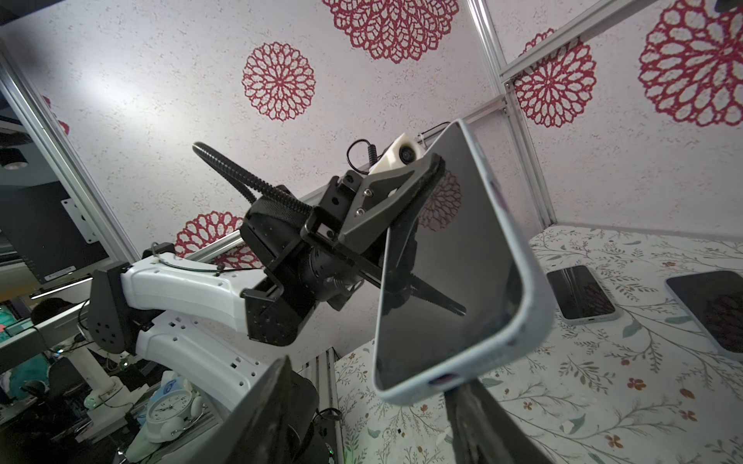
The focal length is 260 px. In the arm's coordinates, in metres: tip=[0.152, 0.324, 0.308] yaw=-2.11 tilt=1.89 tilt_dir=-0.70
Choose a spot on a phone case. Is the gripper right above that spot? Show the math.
Phone case: at (522, 335)
Going straight down, the gripper lands at: (374, 388)
Error right in the picture ≈ 0.047 m
Error up in the picture ≈ -0.029 m, ignoring height (the point only appears above the landing spot because of the viewpoint)
Picture right, in the arm's axes = (cos(yaw), sin(yaw)) = (cos(-2.11), sin(-2.11)) = (-0.513, -0.858)
Picture up, in the arm's axes = (-sin(yaw), cos(yaw)) = (0.858, -0.513)
Move = error right × picture right + error up × picture up = 0.047 × (-0.513, -0.858) + (-0.029) × (0.858, -0.513) = (-0.049, -0.025) m
Target = tip + move = (0.152, 0.324) + (-0.049, -0.025) = (0.103, 0.299) m
Distance to move = √((-0.049)² + (-0.025)²) = 0.055 m
Lined up (within 0.02 m)? 0.055 ≥ 0.02, so no
